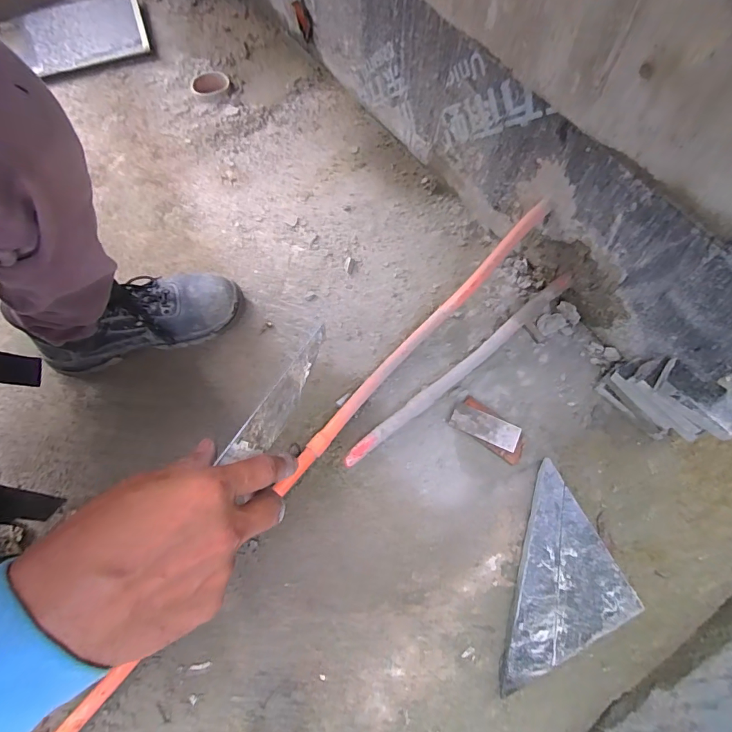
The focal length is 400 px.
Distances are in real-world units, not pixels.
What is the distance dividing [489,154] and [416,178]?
0.184m

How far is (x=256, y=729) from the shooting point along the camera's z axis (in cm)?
49.0

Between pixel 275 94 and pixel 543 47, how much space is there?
1.987 feet

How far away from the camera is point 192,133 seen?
83.3 centimetres

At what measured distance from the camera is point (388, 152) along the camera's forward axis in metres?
0.812

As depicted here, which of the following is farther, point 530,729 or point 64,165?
point 530,729

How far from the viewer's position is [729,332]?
478mm

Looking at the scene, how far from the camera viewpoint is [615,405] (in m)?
0.622

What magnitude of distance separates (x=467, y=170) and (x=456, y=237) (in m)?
0.112

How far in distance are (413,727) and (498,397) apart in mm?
438

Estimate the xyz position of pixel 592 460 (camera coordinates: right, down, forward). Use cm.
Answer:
(33.5, 14.1, 59.7)

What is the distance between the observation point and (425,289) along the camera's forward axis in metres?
0.697

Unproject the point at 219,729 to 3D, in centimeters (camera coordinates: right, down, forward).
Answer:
(-17.9, 44.2, 49.0)

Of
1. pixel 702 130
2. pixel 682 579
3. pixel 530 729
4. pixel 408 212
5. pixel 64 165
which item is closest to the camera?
pixel 64 165

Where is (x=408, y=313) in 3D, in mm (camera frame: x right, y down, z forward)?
(71, -89, 682)

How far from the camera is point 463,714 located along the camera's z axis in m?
0.493

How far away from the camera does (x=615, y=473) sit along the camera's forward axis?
59.4cm

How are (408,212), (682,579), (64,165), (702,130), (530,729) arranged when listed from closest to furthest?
(64,165)
(702,130)
(530,729)
(682,579)
(408,212)

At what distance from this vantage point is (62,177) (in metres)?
0.289

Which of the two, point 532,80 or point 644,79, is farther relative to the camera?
point 532,80

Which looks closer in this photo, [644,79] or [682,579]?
[644,79]

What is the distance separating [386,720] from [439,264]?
659 millimetres

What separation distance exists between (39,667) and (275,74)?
1.065 meters
